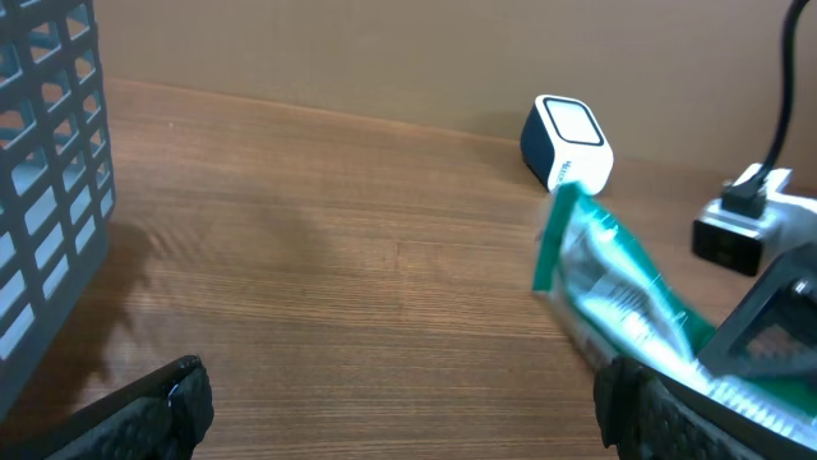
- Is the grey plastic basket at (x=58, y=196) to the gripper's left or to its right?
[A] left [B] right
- [A]
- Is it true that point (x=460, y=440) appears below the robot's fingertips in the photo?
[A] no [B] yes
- [B]
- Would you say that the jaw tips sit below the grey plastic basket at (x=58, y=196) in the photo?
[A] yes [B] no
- [A]
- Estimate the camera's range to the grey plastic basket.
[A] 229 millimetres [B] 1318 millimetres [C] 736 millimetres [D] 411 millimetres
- [A]
